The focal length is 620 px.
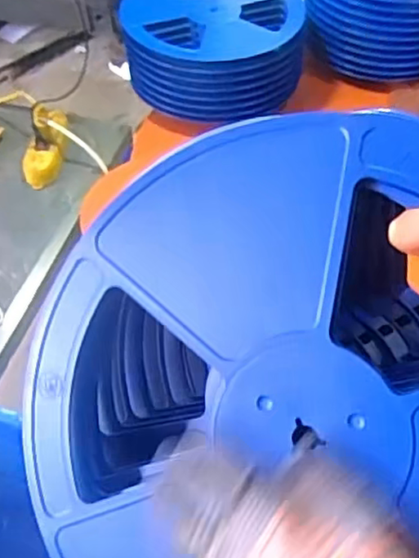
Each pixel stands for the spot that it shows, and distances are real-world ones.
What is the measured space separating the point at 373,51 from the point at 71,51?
1.42 metres

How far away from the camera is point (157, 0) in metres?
1.19

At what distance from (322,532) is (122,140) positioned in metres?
1.17

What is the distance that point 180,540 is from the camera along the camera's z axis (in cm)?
30.7

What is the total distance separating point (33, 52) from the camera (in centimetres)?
231.3

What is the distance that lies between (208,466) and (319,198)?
153 mm

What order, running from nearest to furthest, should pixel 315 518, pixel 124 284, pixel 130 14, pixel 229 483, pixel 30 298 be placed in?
pixel 315 518 < pixel 229 483 < pixel 124 284 < pixel 30 298 < pixel 130 14

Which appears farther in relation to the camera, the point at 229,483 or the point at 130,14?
the point at 130,14

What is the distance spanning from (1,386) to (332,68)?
0.83m

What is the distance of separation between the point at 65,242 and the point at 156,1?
46.9cm

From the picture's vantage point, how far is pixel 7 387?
0.95 m

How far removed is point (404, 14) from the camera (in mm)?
1149

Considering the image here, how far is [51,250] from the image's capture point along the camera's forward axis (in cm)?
108.3

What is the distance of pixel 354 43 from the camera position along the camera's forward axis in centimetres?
120.0

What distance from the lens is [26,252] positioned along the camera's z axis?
1085mm

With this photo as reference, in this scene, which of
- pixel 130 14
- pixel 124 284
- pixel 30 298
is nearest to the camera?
pixel 124 284

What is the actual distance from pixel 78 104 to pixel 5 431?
1485mm

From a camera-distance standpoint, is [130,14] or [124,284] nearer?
[124,284]

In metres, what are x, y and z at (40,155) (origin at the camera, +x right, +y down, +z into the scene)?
(-0.300, -0.217, 1.192)

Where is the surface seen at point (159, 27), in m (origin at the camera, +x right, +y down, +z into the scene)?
(-0.080, -0.425, 1.129)

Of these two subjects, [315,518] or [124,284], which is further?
[124,284]

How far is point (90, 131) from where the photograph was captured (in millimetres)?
1300

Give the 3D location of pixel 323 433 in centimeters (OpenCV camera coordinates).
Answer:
(5.7, 7.7, 30.0)
